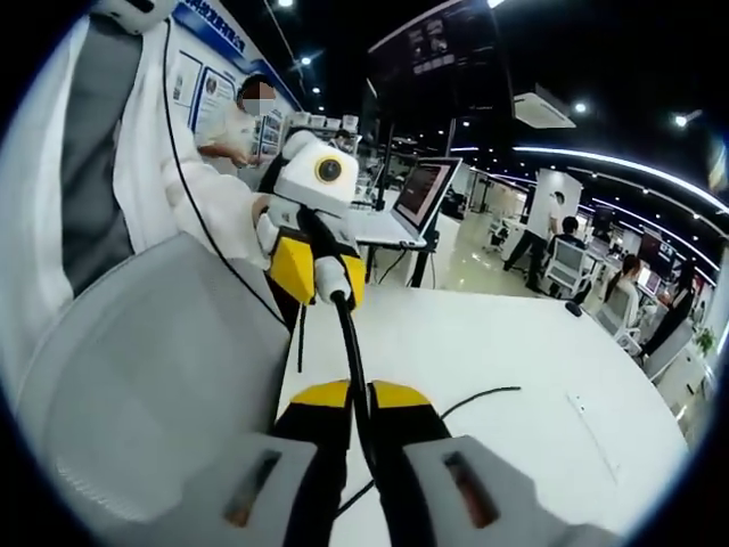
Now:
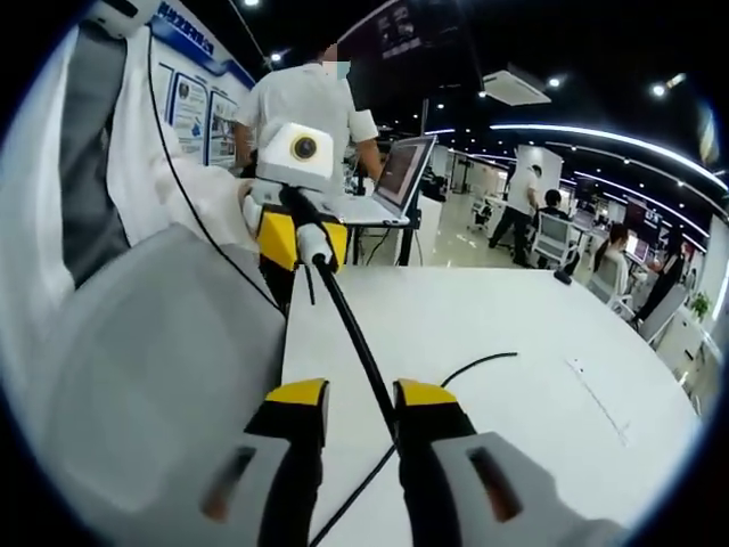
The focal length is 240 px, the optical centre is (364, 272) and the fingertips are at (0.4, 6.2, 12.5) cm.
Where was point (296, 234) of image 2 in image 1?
[314, 266]
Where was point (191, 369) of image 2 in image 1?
[190, 380]
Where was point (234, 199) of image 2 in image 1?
[247, 214]
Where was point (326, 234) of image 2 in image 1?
[344, 268]
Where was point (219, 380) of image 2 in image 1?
[217, 391]
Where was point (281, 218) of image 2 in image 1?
[299, 245]
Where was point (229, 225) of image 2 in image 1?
[239, 239]
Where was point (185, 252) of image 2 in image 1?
[191, 262]
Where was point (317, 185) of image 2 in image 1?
[336, 210]
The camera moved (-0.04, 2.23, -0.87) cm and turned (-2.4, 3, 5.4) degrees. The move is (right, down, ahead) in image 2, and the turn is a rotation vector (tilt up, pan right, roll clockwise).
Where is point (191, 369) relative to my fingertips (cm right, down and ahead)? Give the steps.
Match in image 1: (190, 380)
Lens distortion: too large to triangulate
Depth ≈ 18.5 cm
Right of the camera ≈ -17.9 cm
Down from the camera ≈ 10.1 cm
From the fingertips = (right, down, depth) - fingertips = (-17.9, 10.1, 18.5) - (0.4, 6.2, 12.5) = (-18.3, 3.9, 6.0) cm
Between the fingers? no
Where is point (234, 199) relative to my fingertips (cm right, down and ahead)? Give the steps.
Match in image 1: (247, 214)
Lens distortion: too large to triangulate
Depth ≈ 25.3 cm
Right of the camera ≈ -16.0 cm
Down from the camera ≈ -8.9 cm
From the fingertips = (right, down, depth) - fingertips = (-16.0, -8.9, 25.3) - (0.4, 6.2, 12.5) = (-16.4, -15.1, 12.8) cm
Between the fingers? no
